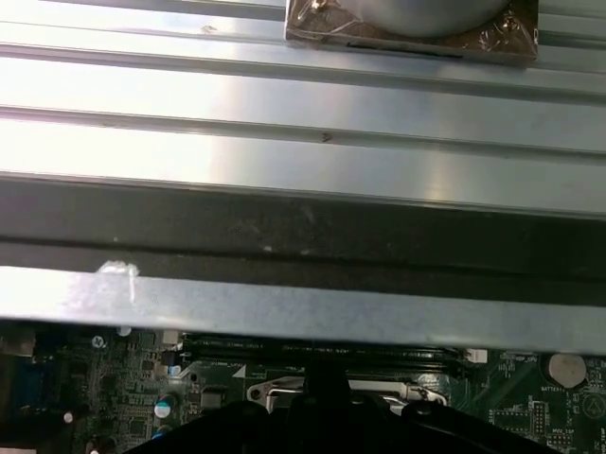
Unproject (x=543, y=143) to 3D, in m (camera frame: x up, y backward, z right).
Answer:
(0.056, -0.236, 0.154)

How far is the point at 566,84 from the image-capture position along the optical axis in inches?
9.49

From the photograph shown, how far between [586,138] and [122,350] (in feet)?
0.993

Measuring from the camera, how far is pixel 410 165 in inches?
9.18

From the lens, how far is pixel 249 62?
23.5cm

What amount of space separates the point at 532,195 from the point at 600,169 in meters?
0.050

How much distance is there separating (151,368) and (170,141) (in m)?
0.130

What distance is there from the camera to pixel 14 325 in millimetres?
166

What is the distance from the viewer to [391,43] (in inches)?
9.18

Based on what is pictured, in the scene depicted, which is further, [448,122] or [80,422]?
[448,122]

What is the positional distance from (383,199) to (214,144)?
0.109 m

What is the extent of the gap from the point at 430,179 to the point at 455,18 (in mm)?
97

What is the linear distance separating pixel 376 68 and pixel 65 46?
0.195 meters

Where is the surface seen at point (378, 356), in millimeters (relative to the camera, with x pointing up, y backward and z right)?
(-64, -193, 40)

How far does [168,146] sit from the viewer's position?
228 mm

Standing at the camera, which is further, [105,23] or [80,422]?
[105,23]

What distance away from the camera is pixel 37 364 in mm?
185

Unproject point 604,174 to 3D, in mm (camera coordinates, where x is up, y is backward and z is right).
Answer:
(36, -235, 193)

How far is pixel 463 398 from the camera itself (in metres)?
0.195

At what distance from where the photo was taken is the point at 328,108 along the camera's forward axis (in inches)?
9.26
